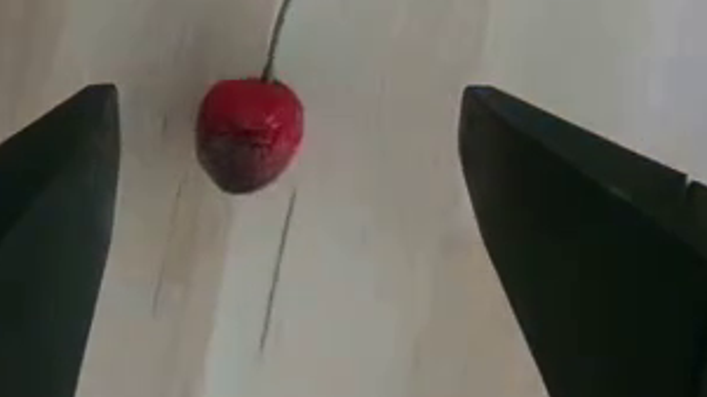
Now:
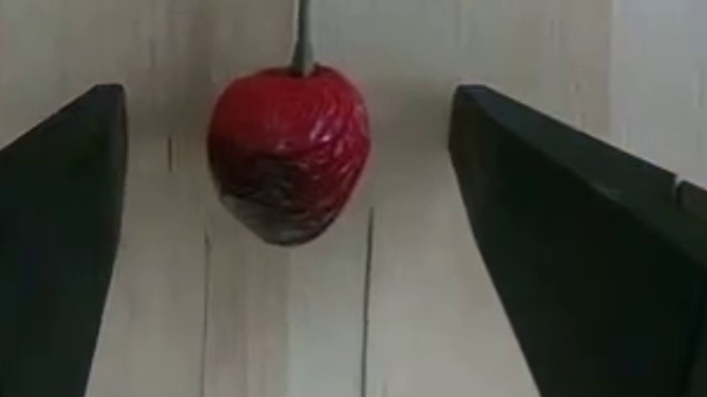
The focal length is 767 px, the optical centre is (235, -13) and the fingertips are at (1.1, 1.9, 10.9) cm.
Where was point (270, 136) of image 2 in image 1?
[238, 121]
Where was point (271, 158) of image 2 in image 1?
[236, 135]
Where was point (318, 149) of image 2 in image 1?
[268, 133]
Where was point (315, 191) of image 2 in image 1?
[263, 160]
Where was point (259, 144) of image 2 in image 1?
[230, 125]
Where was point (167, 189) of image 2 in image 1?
[159, 149]
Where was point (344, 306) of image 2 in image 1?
[268, 240]
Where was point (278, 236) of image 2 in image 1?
[233, 186]
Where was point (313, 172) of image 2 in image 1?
[263, 148]
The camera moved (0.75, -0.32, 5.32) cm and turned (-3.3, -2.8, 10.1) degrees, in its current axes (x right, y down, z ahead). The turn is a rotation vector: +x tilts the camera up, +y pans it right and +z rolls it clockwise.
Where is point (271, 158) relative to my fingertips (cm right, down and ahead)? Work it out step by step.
Same point in image 1: (236, 135)
Lens distortion: small
Corrected for the turn = (236, 135) rotated by (3.3, 2.8, -10.1) degrees = (295, 84)
Shift in y = 84 - 158 = -74 px
Pixels from centre = 84 - (-13) = 97 px
Depth = (focal length * move down - pixels from centre * move ahead) / shift = (767 * (-0.32) - 97 * 5.32) / (-74) = (-245.44 - 516.04) / (-74) = -761.48 / (-74) = 10.3 cm
Right of the camera = (x - centre x) * depth / focal length = (271 - 235) * 10.3 / 767 = 0.5 cm
Down from the camera = (y - centre y) * depth / focal length = (158 - (-13)) * 10.3 / 767 = 2.3 cm
Offset = (right, down, depth) - fingertips = (0.5, 2.3, 10.3) - (1.1, 1.9, 10.9) = (-0.6, 0.4, -0.6) cm
Between the fingers? yes
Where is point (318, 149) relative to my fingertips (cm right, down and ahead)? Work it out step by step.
Same point in image 1: (268, 133)
Lens distortion: small
Corrected for the turn = (268, 133) rotated by (3.3, 2.8, -10.1) degrees = (326, 77)
Shift in y = 77 - 149 = -72 px
Pixels from centre = 77 - (-13) = 90 px
Depth = (focal length * move down - pixels from centre * move ahead) / shift = (767 * (-0.32) - 90 * 5.32) / (-72) = (-245.44 - 478.8) / (-72) = -724.24 / (-72) = 10.1 cm
Right of the camera = (x - centre x) * depth / focal length = (318 - 235) * 10.1 / 767 = 1.1 cm
Down from the camera = (y - centre y) * depth / focal length = (149 - (-13)) * 10.1 / 767 = 2.1 cm
Offset = (right, down, depth) - fingertips = (1.1, 2.1, 10.1) - (1.1, 1.9, 10.9) = (0.0, 0.2, -0.8) cm
Between the fingers? yes
